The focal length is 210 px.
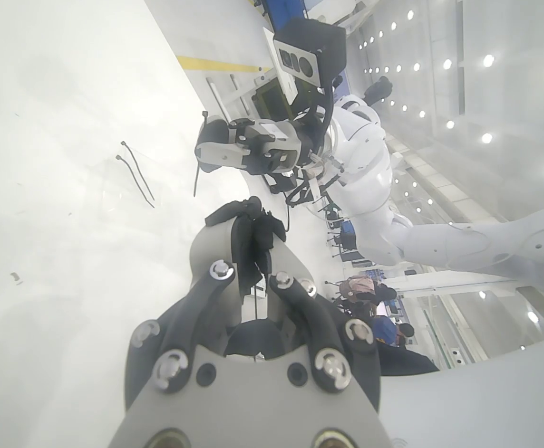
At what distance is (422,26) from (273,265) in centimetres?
693.3

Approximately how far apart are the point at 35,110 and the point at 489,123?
5.920 m

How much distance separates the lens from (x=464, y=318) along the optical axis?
4.652m

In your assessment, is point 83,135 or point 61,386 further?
point 83,135

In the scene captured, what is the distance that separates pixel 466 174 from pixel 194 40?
18.327 feet

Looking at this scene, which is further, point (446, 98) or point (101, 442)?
point (446, 98)

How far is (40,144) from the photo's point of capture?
0.213 meters

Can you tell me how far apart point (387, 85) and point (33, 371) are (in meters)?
2.690

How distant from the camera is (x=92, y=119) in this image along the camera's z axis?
0.272 meters

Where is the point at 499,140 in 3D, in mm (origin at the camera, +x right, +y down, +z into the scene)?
(3962, -1470, 4027)

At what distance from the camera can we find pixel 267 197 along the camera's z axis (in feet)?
8.638

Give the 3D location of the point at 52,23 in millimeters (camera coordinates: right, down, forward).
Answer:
(-290, -264, 257)

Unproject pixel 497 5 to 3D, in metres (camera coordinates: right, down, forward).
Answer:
(3.439, -3.369, 3.519)

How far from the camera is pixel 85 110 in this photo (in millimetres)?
267

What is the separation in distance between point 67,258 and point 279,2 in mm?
6155

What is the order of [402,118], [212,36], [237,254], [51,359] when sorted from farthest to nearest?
1. [402,118]
2. [212,36]
3. [51,359]
4. [237,254]

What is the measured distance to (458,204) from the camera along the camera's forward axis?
475.0cm

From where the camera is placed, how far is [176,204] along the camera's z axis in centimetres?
37.0

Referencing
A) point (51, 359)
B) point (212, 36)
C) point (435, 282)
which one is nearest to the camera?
point (51, 359)

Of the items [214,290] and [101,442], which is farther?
[101,442]

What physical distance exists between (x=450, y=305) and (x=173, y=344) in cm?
632.7

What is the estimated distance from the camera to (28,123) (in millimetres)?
209

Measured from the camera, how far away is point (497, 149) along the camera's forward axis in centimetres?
409.3
